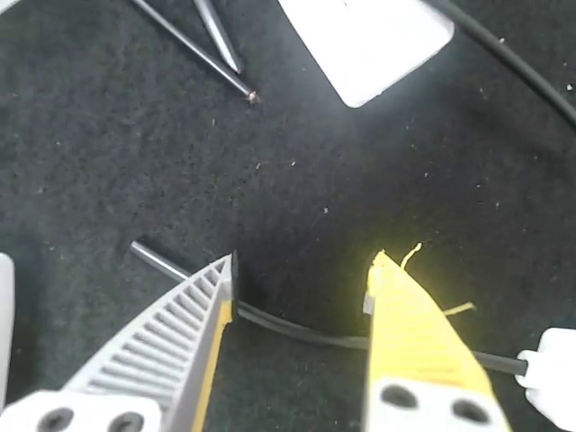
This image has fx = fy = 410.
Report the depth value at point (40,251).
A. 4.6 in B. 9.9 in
A. 4.6 in
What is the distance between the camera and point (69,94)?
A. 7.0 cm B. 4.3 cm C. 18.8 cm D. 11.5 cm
D. 11.5 cm
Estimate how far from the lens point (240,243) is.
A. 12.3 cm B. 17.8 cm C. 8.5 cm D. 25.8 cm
A. 12.3 cm
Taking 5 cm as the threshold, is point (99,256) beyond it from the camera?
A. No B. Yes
B. Yes
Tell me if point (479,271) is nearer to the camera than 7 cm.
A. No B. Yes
A. No
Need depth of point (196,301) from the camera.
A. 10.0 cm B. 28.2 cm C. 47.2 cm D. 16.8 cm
A. 10.0 cm
